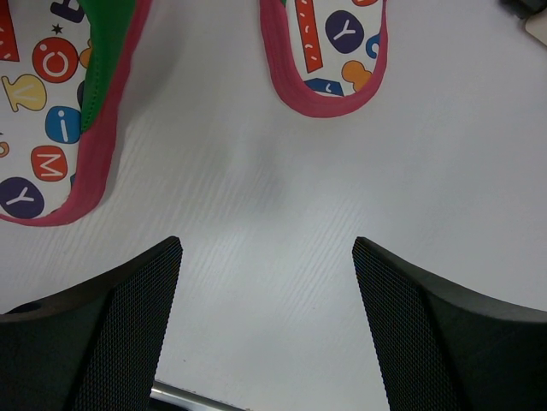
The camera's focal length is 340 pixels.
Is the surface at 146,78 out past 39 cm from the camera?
no
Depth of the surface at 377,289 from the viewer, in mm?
124
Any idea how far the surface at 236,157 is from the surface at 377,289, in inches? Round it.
6
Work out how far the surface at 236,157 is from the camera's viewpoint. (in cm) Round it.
26
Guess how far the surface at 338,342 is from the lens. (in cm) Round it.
30
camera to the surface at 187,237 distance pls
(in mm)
262
